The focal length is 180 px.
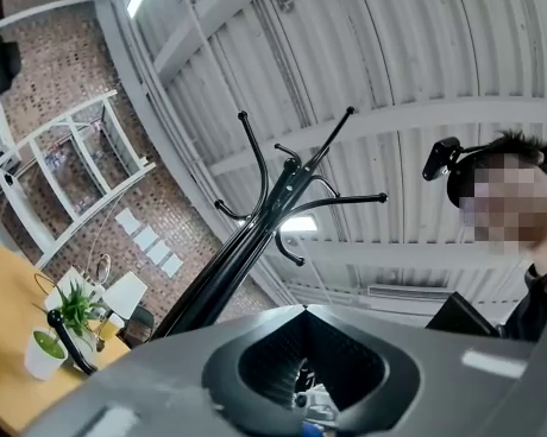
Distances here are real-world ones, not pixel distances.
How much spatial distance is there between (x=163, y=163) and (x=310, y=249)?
105.64 inches

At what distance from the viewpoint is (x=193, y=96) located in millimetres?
2259

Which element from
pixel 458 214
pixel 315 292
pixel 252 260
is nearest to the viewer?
pixel 252 260

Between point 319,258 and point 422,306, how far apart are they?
6.453 ft

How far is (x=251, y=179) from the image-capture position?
271.3 centimetres

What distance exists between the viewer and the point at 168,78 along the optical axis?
2.129 m

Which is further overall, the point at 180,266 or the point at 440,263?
the point at 180,266

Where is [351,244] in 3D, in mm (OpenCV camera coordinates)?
(1149, 388, 2476)

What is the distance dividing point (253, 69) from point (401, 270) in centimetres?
339.3

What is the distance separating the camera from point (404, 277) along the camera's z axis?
238.0 cm

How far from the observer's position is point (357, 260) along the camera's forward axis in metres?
2.264

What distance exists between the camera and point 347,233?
243.0 centimetres

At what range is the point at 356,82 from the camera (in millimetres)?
1233

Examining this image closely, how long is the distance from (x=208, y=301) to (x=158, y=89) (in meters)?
2.900

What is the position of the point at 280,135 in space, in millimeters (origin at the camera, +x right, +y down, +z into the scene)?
(58, -975, 2002)

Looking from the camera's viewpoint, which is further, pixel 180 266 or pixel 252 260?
pixel 180 266

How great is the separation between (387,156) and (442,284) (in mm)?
2433

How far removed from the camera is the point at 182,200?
2.801 meters

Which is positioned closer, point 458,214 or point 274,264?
point 458,214

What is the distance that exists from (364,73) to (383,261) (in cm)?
216.3

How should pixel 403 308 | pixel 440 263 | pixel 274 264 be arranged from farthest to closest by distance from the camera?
pixel 274 264 > pixel 403 308 > pixel 440 263

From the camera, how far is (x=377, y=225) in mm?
2066

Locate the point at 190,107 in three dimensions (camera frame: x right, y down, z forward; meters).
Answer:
(-1.302, -1.664, 2.412)
